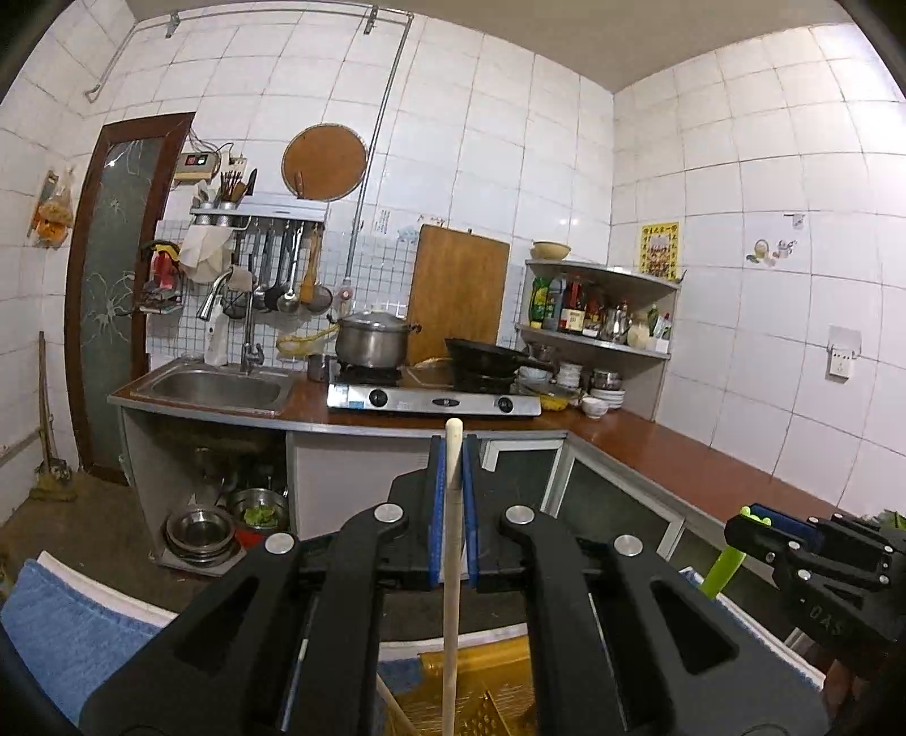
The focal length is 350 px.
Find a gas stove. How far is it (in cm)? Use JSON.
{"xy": [429, 389], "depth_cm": 108.5}
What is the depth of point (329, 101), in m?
1.181
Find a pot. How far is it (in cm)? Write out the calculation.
Pixel: (369, 338)
Edge pixels: (336, 339), (407, 339)
Apparent size = 407 - 336 = 71 px
Actual size ≈ 23.7 cm
Distance from the camera = focal length × actual size / apparent size = 350 × 23.7 / 71 = 116.8 cm
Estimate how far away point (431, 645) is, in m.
0.304
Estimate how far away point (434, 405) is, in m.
1.063
